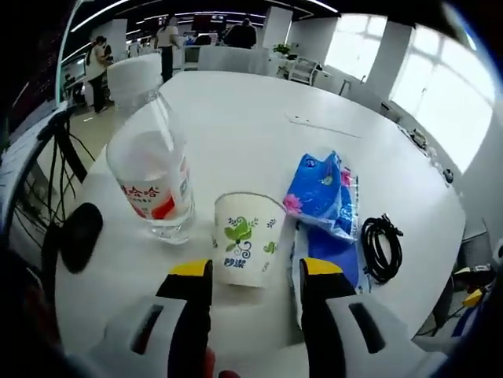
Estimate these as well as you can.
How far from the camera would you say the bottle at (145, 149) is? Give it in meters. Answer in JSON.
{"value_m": 0.075}
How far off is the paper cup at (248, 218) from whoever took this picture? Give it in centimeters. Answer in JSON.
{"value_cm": 13.5}
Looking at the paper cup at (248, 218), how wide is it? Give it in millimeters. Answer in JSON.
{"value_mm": 56}
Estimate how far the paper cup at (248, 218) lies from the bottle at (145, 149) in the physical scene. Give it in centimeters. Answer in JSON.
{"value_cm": 9.3}
